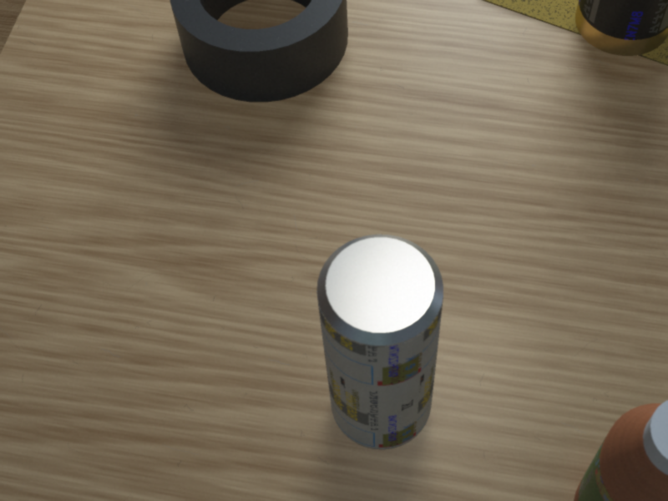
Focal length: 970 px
Guess how far the can at pixel x=380, y=337 is from the lens. [centimeters] Digits only.
38.9
From this vantage point, how far off is the surface at x=353, y=304 (centimeters)? Digits only.
39.6
Depth-wise, the surface at x=508, y=114 or the surface at x=638, y=432: which comes first?
surface at x=638, y=432
What's the distance from my viewpoint to the surface at x=624, y=417 (centimeters)? Digits only.
42.0
